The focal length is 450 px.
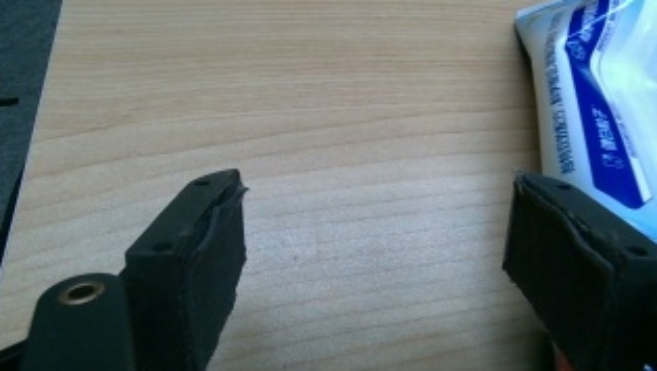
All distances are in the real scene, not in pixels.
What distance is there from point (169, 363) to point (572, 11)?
0.163m

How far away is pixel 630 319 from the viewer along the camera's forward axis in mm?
68

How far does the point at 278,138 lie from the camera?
0.493 feet

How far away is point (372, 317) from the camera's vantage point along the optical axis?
12.3 cm

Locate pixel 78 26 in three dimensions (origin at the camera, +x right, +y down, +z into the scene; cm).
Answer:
(-9.4, -6.0, 16.9)

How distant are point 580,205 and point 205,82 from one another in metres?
0.126

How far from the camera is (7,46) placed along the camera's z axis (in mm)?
954

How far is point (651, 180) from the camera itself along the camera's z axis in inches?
4.48

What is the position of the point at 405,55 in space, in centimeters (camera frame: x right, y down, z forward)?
(3.0, -5.1, 17.7)

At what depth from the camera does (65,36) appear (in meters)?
0.166

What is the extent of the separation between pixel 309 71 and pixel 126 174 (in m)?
0.073

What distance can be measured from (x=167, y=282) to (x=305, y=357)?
0.059m

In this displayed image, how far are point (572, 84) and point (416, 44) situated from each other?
67 millimetres

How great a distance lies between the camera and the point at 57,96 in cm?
15.1

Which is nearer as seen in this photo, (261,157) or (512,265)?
(512,265)

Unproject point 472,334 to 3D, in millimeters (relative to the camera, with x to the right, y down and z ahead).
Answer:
(39, 41, 123)

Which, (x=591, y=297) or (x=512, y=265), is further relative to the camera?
(x=512, y=265)

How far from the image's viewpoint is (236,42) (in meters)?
0.172

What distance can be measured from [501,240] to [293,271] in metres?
0.065

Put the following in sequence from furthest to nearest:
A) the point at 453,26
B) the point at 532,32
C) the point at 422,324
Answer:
the point at 453,26
the point at 532,32
the point at 422,324

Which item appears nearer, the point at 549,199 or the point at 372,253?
the point at 549,199

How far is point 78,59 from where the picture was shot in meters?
0.161

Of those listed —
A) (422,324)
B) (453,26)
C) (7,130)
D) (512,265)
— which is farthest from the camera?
(7,130)
